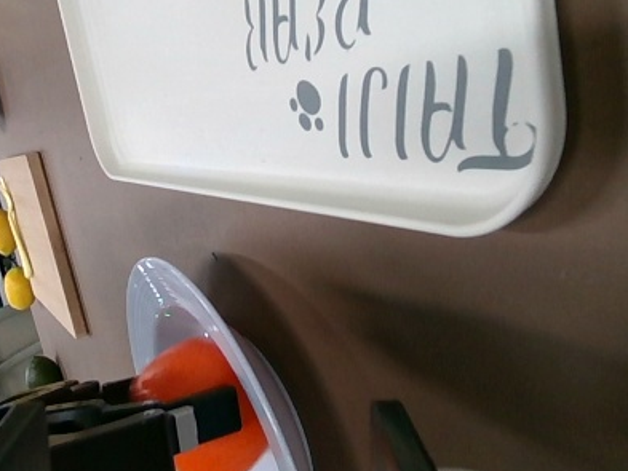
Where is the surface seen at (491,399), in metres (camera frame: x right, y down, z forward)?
(0.054, 0.050, 0.201)

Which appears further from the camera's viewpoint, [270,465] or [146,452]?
[270,465]

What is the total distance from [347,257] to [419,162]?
6.4 centimetres

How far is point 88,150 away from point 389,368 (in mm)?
378

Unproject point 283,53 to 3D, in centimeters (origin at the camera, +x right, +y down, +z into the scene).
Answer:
(-1.2, -6.9, 23.0)

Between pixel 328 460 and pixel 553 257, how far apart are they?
0.182 metres

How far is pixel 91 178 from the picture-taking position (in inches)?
21.27

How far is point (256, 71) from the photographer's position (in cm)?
25.0

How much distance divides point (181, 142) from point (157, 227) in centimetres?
10.6

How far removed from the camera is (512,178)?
0.536ft

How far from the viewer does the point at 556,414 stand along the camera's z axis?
18.1cm

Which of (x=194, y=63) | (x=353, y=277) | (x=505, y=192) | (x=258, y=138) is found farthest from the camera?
(x=194, y=63)

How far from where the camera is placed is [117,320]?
23.92 inches

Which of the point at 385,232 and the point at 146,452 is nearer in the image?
the point at 385,232

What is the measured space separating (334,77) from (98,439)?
0.581 feet

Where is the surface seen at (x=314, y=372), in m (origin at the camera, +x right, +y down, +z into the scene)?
(-0.001, 0.063, 0.293)

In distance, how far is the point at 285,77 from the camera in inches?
9.24

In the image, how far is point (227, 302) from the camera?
35.4 centimetres

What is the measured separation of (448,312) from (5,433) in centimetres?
13.4

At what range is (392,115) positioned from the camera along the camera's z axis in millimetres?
193

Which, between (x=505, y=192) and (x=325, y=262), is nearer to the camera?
(x=505, y=192)

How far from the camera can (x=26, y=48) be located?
0.620 meters

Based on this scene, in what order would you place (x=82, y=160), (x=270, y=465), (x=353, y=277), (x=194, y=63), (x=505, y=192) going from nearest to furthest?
1. (x=505, y=192)
2. (x=353, y=277)
3. (x=194, y=63)
4. (x=270, y=465)
5. (x=82, y=160)
